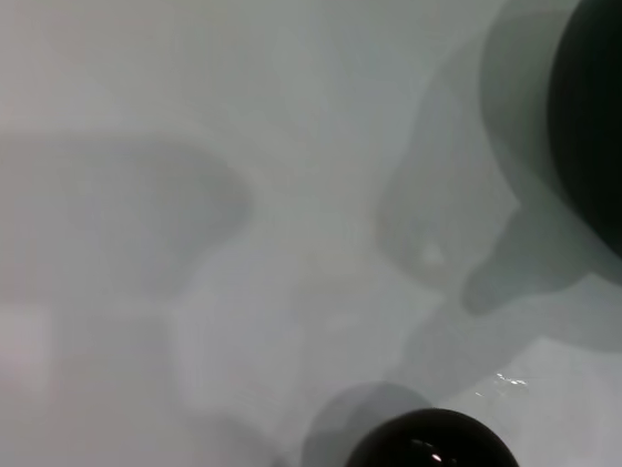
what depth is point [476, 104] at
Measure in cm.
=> Approx. 23.8 centimetres.
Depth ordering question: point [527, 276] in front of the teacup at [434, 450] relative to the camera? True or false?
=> False.
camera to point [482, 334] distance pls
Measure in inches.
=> Approx. 8.5 inches.
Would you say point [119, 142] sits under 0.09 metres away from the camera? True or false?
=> False.
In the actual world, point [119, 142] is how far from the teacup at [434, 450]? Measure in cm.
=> Approx. 12.6 centimetres.
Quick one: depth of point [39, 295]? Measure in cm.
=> Approx. 18.8 centimetres.
